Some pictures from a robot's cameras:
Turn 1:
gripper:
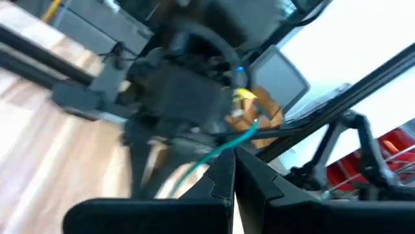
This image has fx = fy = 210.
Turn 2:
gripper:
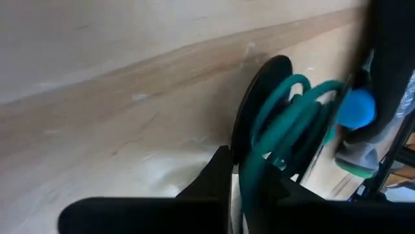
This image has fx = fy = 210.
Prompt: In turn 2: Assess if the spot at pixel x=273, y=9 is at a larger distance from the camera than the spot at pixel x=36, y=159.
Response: Yes

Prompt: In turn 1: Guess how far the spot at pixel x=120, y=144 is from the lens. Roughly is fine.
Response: 40 cm

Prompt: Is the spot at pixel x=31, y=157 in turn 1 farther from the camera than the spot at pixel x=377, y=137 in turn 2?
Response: Yes

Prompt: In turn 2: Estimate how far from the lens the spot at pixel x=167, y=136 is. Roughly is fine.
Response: 9 cm

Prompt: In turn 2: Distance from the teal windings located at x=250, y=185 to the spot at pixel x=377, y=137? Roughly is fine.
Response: 18 cm

